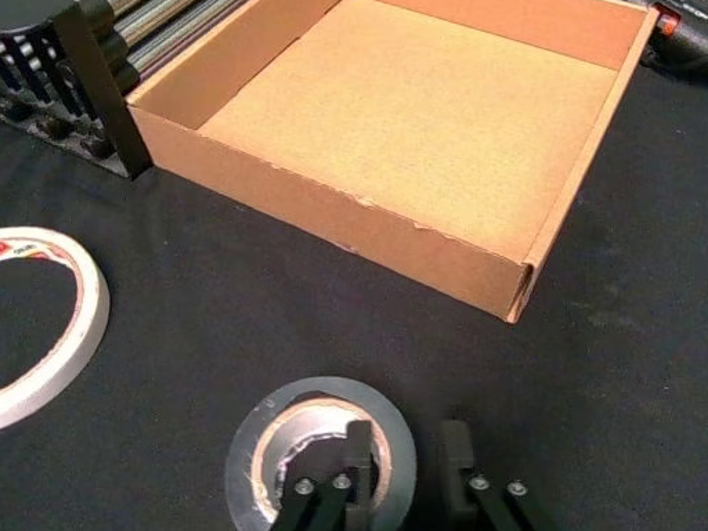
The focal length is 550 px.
[request] Looking at this photo, is the white tape @ (91, 310) or the silver tape @ (248, 455) farther from where the picture was taken?
[reply] The white tape.
[request] Guess how far the spot at (0, 176) is from the lens.
[reply] 287 millimeters.
[request] Would you say the brown box @ (343, 206) or the spot at (71, 172) is farther from the camera?
[reply] The spot at (71, 172).
[request] What's the camera depth reading for the spot at (82, 245)?
[reply] 257 millimeters.
[request] How far is the white tape @ (91, 310) away from the spot at (0, 176)?
[reply] 119 millimeters.
[request] how far is the silver tape @ (248, 455) from the brown box @ (343, 206) in real life
[reply] 101 millimeters.
[request] Can you tell how far the spot at (33, 371) is from the camera?
[reply] 206 millimeters.
